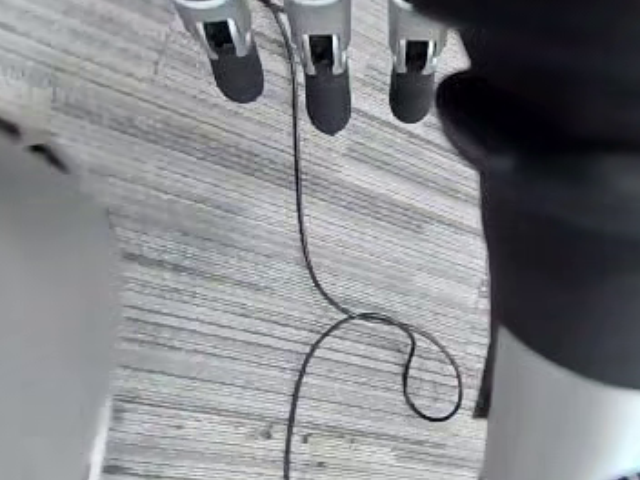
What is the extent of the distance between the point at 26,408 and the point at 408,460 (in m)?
0.611

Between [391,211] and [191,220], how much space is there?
235mm

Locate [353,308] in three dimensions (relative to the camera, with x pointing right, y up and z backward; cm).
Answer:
(4.2, -8.1, -66.4)

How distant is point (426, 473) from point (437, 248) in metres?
0.284

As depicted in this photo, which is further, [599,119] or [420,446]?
[420,446]

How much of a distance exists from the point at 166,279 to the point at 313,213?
0.558 feet

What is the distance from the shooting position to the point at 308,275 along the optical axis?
64.2 centimetres

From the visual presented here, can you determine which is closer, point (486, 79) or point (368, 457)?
point (486, 79)

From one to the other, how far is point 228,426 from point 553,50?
24.36 inches

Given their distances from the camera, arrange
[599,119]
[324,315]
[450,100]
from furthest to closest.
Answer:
1. [324,315]
2. [450,100]
3. [599,119]

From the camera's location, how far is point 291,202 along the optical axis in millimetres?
629

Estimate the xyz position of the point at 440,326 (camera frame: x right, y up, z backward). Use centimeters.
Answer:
(15.7, -11.2, -70.7)

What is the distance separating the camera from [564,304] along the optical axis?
0.229 feet

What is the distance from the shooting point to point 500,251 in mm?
78

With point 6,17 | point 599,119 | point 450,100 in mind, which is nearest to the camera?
point 599,119

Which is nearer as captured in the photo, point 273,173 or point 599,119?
point 599,119

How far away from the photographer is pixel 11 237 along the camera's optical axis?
176 millimetres

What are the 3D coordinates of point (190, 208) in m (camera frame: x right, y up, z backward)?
(-0.132, 0.034, -0.589)

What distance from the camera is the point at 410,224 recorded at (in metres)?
0.683

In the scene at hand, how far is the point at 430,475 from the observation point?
715 mm

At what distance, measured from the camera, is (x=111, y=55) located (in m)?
0.551

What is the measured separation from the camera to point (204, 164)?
1.938 ft

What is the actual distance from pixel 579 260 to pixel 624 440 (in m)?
0.027
